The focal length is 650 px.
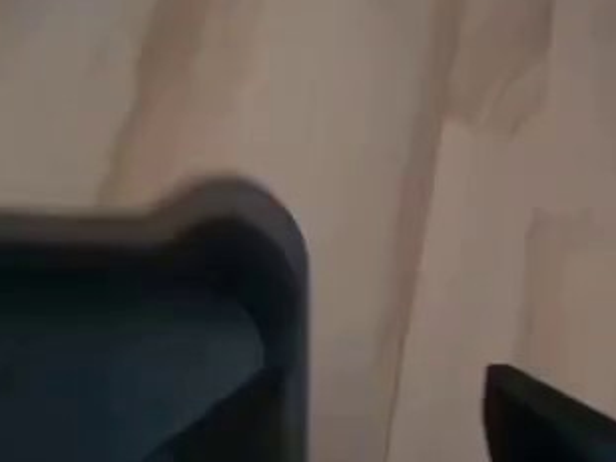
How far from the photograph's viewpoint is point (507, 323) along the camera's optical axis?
0.903 ft

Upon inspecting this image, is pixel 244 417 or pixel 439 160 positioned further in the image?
pixel 439 160

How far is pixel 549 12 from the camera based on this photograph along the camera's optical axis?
339 millimetres

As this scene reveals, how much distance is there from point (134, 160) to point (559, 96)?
0.206 metres

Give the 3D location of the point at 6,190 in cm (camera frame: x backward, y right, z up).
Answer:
(-27.3, -12.4, 1.6)

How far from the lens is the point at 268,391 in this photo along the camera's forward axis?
90 millimetres

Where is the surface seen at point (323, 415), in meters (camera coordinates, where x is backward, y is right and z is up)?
(-0.253, 0.006, -0.074)

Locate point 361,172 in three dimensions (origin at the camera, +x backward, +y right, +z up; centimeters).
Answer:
(-29.4, 2.5, 2.6)

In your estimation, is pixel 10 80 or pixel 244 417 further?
pixel 10 80

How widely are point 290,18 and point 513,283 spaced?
0.164 meters

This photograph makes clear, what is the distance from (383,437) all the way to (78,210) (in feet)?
0.510

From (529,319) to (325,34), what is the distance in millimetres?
165

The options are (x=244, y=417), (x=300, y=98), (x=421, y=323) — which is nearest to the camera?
(x=244, y=417)

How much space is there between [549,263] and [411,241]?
65 mm

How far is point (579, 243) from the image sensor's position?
29.3 centimetres

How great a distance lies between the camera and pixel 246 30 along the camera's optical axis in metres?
0.314

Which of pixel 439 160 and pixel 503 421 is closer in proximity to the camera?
pixel 503 421

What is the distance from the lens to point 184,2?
0.316 meters

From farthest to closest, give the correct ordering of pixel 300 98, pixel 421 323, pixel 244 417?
1. pixel 300 98
2. pixel 421 323
3. pixel 244 417

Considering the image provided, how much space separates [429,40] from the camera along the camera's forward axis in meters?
0.325

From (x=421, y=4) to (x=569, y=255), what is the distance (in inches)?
5.72

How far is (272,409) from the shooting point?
8.5 centimetres

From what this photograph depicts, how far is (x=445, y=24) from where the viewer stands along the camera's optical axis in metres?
0.329
